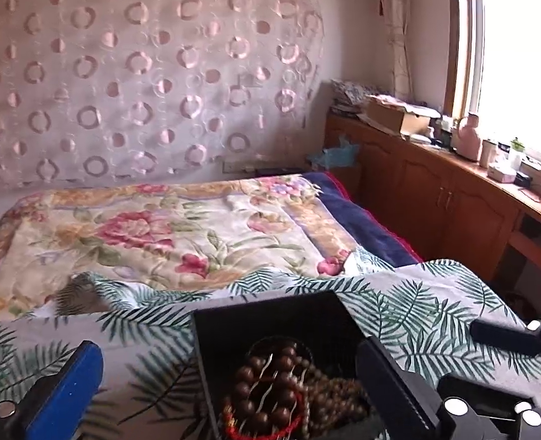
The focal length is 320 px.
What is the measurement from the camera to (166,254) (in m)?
0.881

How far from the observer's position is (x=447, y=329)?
12.30 inches

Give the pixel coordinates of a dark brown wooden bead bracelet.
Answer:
(266,385)

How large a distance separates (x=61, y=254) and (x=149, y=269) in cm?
31.2

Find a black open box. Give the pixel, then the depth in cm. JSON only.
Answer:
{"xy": [225, 321], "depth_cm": 24.4}

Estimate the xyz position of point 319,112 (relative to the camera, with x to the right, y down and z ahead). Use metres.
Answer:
(0.366, -0.775, 2.171)

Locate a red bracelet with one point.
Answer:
(262, 434)

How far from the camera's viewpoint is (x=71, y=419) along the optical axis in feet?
0.223

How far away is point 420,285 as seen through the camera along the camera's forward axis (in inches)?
15.13

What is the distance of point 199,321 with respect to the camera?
23.5 cm

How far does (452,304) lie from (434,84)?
1878mm

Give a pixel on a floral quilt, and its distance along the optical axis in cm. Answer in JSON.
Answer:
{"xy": [154, 237], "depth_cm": 95.8}

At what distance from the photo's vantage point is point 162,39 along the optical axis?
1.587 m

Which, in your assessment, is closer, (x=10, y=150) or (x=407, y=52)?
(x=10, y=150)

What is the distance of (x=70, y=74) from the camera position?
145.0cm

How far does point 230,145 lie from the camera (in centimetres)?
205.2

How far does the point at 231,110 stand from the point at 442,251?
148.5 centimetres

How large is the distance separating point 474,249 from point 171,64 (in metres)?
1.893

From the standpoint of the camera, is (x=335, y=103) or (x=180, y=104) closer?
(x=180, y=104)

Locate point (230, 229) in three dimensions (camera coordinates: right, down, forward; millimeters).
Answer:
(-134, 32, 1051)

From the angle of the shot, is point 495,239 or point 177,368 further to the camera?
point 495,239
